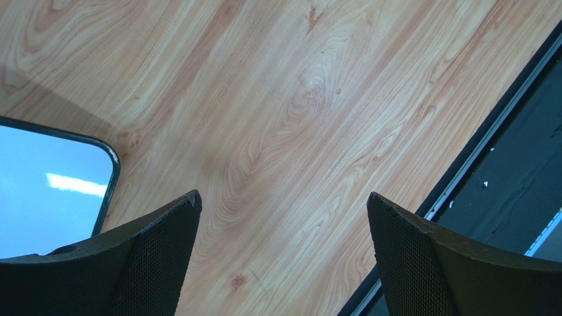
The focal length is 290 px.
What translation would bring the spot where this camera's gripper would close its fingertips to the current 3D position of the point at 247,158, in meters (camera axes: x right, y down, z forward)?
(-0.035, -0.021, 0.121)

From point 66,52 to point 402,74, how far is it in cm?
29.8

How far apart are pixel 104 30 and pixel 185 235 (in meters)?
0.21

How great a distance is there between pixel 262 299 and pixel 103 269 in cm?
26.1

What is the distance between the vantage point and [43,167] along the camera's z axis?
203mm

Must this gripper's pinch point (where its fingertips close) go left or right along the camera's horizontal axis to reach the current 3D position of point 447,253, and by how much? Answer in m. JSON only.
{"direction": "right", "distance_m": 0.044}

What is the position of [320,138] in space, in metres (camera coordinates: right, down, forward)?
(0.034, -0.022, 0.276)

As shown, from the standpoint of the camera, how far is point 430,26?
27.1 cm

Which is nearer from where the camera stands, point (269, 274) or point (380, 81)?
point (380, 81)

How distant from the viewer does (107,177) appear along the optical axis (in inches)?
9.13

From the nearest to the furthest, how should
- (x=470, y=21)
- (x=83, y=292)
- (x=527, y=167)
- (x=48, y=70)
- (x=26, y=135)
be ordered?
(x=83, y=292) → (x=26, y=135) → (x=48, y=70) → (x=470, y=21) → (x=527, y=167)

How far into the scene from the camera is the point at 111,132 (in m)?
0.25

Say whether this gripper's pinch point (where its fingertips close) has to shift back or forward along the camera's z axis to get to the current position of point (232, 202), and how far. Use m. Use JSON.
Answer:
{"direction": "forward", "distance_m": 0.127}

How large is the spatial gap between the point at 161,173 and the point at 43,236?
0.10 metres

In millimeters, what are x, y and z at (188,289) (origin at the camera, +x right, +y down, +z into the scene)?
(-98, 131, 286)

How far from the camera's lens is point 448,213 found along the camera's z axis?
1.017 feet

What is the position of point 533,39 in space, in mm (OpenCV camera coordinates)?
(253, -123, 287)

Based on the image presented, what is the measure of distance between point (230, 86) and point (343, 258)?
0.687ft

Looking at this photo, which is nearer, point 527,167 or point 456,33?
point 456,33

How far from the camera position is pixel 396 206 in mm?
121

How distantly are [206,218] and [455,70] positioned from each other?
0.940 feet

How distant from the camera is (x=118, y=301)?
0.07 m

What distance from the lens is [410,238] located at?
0.315ft

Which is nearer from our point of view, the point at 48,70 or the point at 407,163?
the point at 48,70

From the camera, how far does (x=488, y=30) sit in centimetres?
27.9

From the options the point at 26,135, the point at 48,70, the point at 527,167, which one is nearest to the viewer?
the point at 26,135

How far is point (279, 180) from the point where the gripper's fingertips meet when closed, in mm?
129
